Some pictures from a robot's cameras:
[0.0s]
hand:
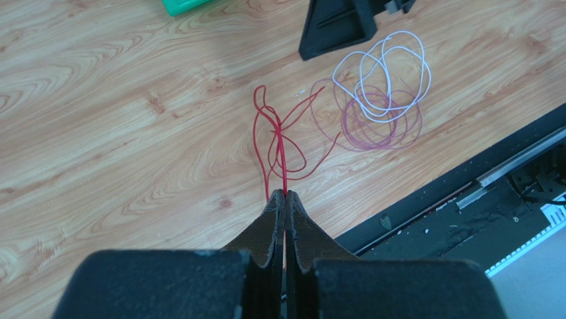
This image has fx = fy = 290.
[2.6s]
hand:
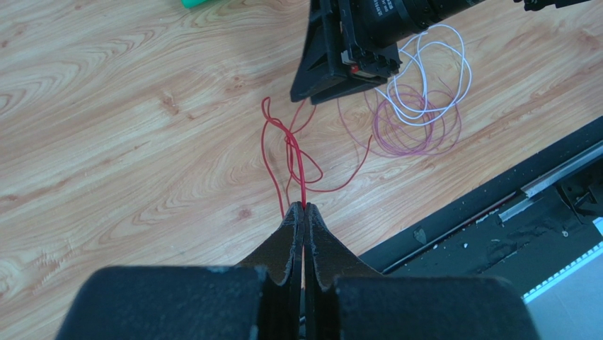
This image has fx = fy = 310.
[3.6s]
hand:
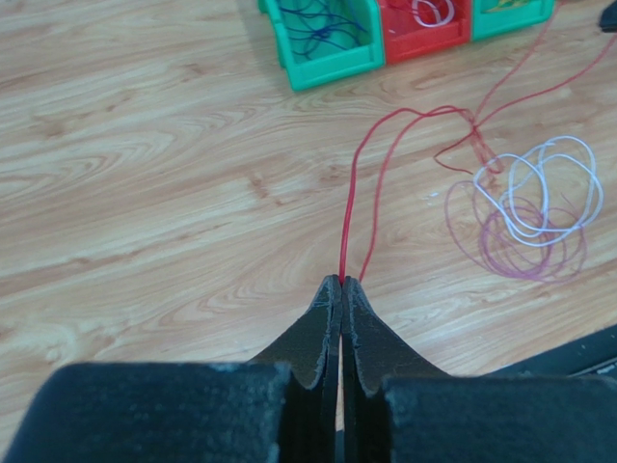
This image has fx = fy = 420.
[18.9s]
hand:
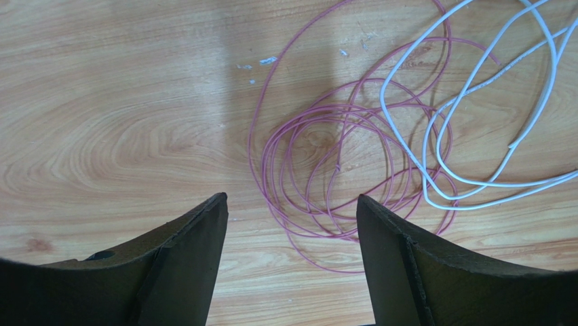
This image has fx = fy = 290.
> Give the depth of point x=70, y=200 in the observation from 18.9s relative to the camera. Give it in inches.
roughly 7.1 inches
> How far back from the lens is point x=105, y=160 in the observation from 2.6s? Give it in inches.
roughly 14.7 inches
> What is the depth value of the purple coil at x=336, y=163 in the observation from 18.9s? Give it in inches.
roughly 6.8 inches
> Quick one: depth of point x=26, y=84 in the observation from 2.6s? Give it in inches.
roughly 14.6 inches
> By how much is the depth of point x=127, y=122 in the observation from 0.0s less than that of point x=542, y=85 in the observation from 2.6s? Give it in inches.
2.7 inches
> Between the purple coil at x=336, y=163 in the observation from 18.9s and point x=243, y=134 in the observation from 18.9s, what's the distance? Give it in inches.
roughly 2.2 inches
